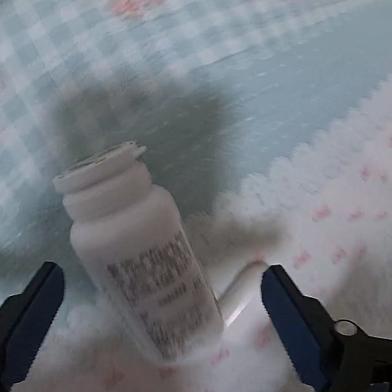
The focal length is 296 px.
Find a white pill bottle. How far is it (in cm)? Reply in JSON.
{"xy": [134, 242], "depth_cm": 10.5}
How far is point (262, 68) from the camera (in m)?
0.16
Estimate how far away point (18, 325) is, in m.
0.07
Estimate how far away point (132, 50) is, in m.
0.13
